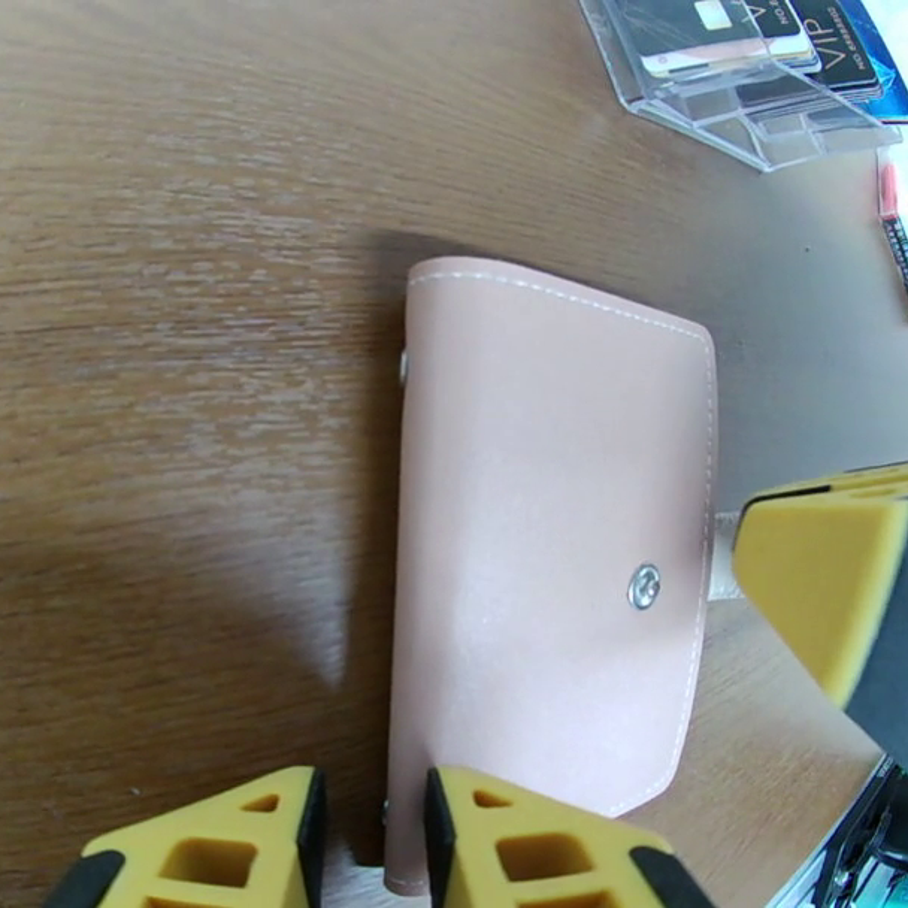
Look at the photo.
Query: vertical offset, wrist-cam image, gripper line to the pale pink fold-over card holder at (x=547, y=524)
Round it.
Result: Shift 0.03 m up to line up.
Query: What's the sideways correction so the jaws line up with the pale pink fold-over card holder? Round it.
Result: 0.02 m to the right to line up with the pale pink fold-over card holder.
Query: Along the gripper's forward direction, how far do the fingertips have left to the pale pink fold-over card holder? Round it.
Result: 0.02 m from the fingertips.
